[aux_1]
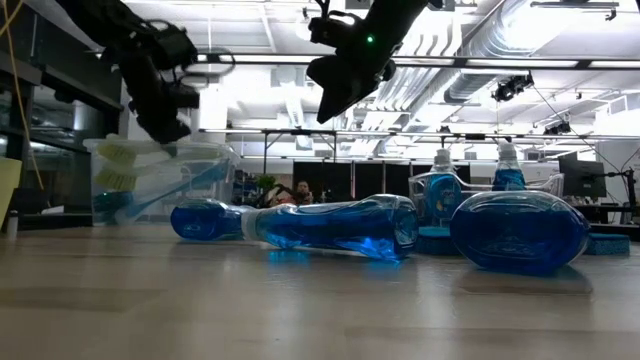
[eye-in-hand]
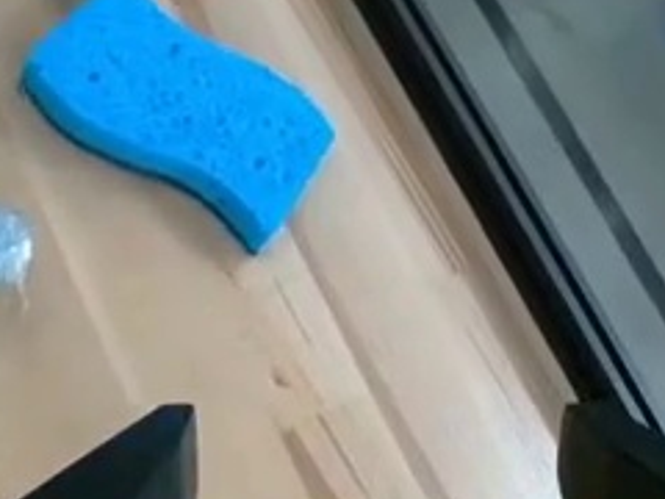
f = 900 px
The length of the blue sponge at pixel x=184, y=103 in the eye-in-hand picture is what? 10.7 cm
